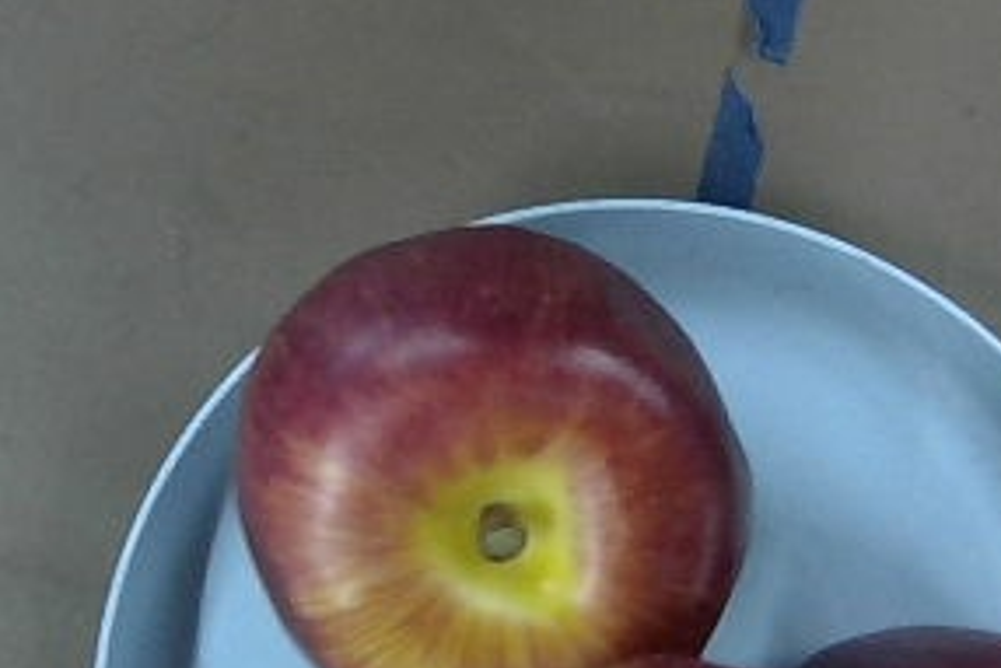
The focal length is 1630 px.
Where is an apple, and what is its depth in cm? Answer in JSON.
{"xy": [488, 452], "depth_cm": 22.1}
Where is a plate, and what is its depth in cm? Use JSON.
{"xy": [932, 494], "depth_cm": 28.9}
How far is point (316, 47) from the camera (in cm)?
29.0
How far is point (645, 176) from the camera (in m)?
0.29
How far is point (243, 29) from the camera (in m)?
0.29
